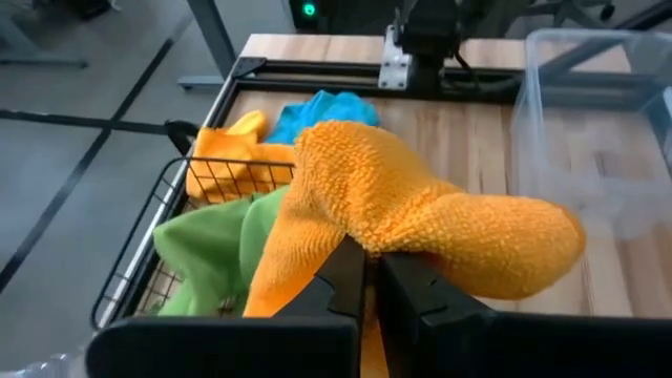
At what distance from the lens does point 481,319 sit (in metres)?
0.041

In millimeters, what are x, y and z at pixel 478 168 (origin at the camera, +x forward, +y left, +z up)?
(536, -221, 38)

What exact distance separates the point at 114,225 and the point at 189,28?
5.096 feet

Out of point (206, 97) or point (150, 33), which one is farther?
point (150, 33)

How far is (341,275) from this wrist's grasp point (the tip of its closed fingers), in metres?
0.036

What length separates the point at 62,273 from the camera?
148.0cm

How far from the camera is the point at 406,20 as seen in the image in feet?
1.672

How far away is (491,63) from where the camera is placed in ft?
2.148

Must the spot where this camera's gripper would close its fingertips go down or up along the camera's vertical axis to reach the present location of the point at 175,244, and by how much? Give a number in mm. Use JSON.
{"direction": "down", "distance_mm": 32}

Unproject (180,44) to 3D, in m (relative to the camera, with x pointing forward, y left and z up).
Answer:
(2.297, 1.078, 1.005)

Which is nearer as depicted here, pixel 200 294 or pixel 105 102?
pixel 200 294

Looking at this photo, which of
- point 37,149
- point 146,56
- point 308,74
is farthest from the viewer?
point 146,56

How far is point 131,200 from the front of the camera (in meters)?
1.644

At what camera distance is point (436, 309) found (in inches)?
2.43

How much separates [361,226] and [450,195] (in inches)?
1.09

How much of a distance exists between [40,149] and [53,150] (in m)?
0.087

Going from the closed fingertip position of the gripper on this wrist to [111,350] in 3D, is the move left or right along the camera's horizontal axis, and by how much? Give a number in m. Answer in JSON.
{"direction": "left", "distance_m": 0.033}

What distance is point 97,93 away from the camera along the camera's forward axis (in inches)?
83.18

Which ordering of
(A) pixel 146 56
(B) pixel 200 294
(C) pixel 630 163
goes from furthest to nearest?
(A) pixel 146 56 > (C) pixel 630 163 > (B) pixel 200 294

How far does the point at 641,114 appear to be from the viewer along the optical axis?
0.553 meters

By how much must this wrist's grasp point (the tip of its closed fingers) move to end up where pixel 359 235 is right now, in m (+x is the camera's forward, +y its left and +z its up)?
(-0.014, 0.004, 0.007)

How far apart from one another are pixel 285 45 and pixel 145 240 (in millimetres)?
491

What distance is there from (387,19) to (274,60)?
5.459 ft

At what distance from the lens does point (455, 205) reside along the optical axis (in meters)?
0.094

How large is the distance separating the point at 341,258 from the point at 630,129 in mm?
664

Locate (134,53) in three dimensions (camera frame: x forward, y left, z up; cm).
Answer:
(231.0, 139.7, 95.6)
